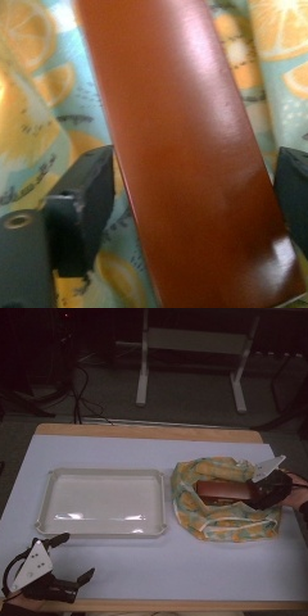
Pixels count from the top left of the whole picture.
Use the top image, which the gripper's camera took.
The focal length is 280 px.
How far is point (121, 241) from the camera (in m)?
0.14
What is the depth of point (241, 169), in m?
0.09
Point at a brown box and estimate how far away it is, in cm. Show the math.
Pixel: (187, 148)
Endpoints: (121, 169), (252, 131)
Size in the image = √((252 - 121)² + (169 - 131)²) = 136 px
True size ≈ 4.5 cm
Depth = focal length · true size / size in the image = 280 · 4.5 / 136 = 9.3 cm
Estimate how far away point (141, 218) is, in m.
0.09
